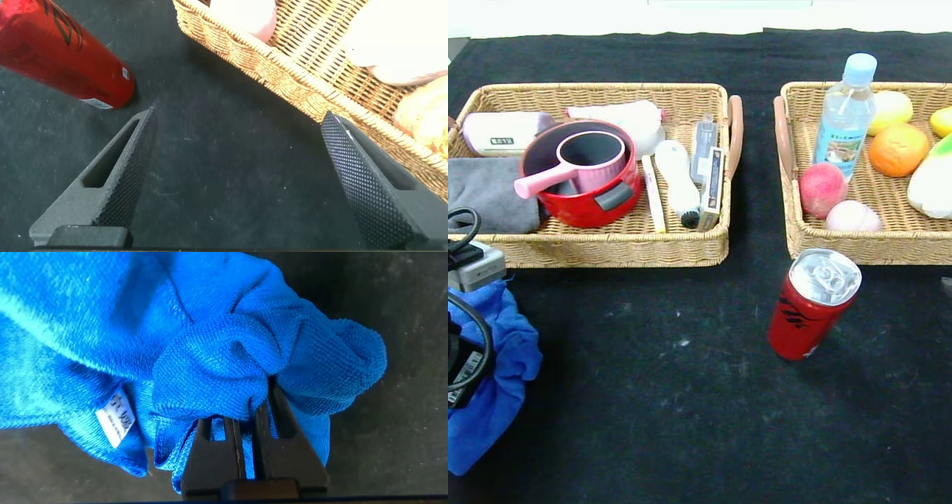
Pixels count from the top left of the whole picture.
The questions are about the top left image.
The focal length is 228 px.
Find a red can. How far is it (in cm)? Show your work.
Pixel: (66, 59)
Endpoints: (50, 85), (77, 23)
Apparent size = √((77 - 50)² + (85 - 23)²) = 68 px
Real size ≈ 5.0 cm
Distance from the camera = focal length × real size / apparent size = 228 × 5.0 / 68 = 16.8 cm
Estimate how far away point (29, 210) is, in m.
0.239
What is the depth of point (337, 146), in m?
0.105
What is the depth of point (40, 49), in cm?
13.9
